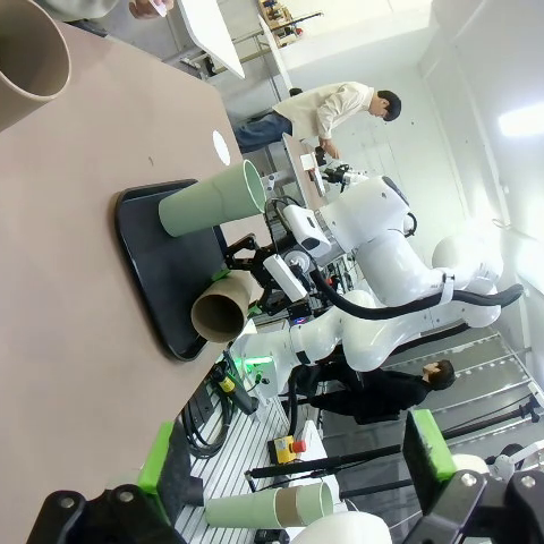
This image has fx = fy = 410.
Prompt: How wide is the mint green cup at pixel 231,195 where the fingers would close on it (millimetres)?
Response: 71 millimetres

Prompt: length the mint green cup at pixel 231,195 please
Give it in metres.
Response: 0.172 metres

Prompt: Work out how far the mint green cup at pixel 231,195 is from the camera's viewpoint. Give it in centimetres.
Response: 58.5 centimetres

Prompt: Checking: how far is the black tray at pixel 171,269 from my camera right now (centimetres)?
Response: 62.6 centimetres

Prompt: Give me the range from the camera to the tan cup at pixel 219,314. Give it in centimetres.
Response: 67.5 centimetres

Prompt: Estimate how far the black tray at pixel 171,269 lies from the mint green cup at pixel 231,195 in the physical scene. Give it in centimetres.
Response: 15.1 centimetres

